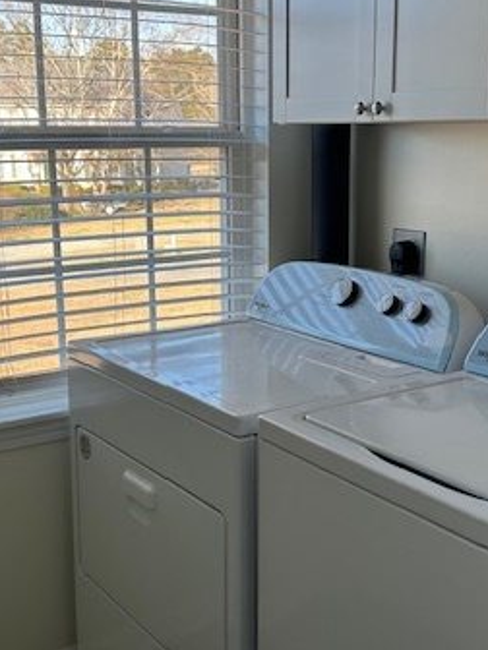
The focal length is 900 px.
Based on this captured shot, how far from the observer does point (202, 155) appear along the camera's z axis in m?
2.52

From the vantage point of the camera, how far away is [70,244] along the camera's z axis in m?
2.31

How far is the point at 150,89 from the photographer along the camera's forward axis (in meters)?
2.37

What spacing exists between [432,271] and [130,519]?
101 centimetres

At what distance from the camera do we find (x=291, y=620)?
1.58m

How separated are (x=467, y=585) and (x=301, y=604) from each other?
41cm

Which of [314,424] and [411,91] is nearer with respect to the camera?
[314,424]

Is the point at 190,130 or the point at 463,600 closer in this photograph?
the point at 463,600

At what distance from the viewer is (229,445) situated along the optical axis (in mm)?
1647

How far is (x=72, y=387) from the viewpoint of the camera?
7.25ft

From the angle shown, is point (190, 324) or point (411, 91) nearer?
point (411, 91)

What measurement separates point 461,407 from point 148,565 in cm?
78

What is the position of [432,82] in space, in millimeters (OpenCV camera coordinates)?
(381, -490, 1831)

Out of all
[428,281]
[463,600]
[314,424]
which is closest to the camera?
[463,600]

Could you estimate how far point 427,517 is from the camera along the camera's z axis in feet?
4.20

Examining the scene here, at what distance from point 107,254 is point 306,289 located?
53 centimetres

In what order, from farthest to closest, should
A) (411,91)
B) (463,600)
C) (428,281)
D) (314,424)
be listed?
(428,281)
(411,91)
(314,424)
(463,600)

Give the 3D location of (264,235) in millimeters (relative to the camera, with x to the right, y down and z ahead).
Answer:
(59, -259, 2612)

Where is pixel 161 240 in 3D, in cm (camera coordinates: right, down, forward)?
(-23, -23, 248)

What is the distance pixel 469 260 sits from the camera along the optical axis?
226cm

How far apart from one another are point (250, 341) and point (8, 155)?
2.43 feet

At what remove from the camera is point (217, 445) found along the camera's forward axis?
5.51 feet

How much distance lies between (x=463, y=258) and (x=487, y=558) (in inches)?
47.3
